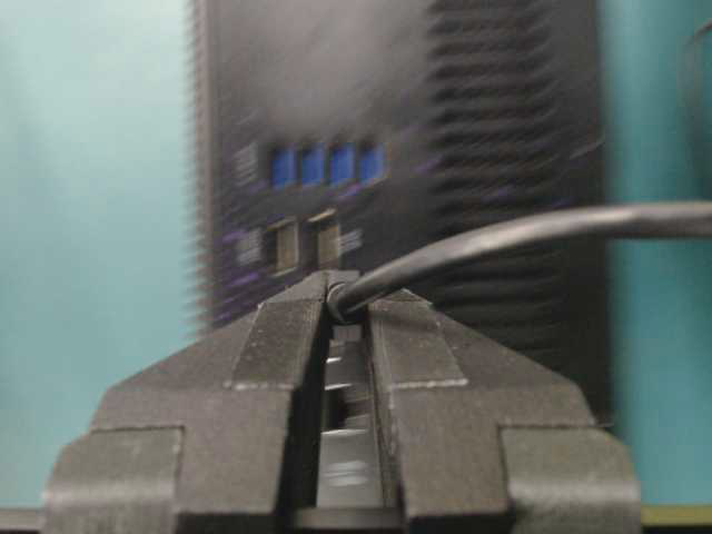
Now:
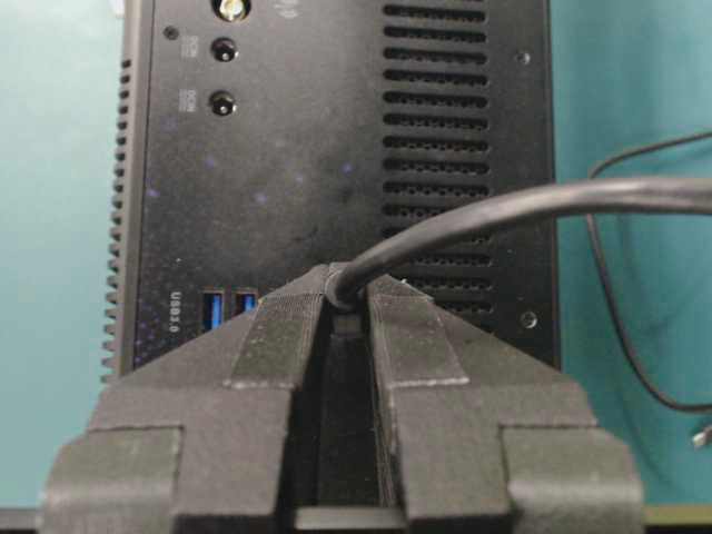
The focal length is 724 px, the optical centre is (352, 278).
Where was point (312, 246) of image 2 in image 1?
[362, 119]
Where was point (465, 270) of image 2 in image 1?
[510, 129]
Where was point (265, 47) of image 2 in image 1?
out of view
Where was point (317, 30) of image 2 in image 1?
out of view
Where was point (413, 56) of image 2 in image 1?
out of view
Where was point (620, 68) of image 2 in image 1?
out of view
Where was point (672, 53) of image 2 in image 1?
out of view
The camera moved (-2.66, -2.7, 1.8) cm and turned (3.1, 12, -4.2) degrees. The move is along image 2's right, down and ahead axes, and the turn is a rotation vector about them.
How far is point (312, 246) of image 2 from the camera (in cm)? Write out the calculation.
Same point in image 1: (362, 119)
Lens distortion: small
With the camera's turn undone = (362, 119) rotated by (-3.1, -12, 4.2) degrees = (220, 153)
Disparity in y = 153 - 246 = -93 px
Pixels from centre = 153 - 278 = -125 px
Depth = (focal length · move down - pixels from centre · move ahead) / disparity = (724 · (-2.7) - (-125) · 1.8) / (-93) = (-1954.8 - (-225)) / (-93) = -1729.8 / (-93) = 18.6 cm
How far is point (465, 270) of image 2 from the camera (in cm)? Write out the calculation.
Same point in image 1: (510, 129)
Lens distortion: small
With the camera's turn undone = (510, 129) rotated by (-3.1, -12, 4.2) degrees = (364, 179)
Disparity in x = 364 - 465 = -101 px
Pixels from centre = 364 - 352 = 12 px
Depth = (focal length · move right - pixels from centre · move ahead) / disparity = (724 · (-2.66) - 12 · 1.8) / (-101) = (-1925.84 - 21.6) / (-101) = -1947.44 / (-101) = 19.3 cm
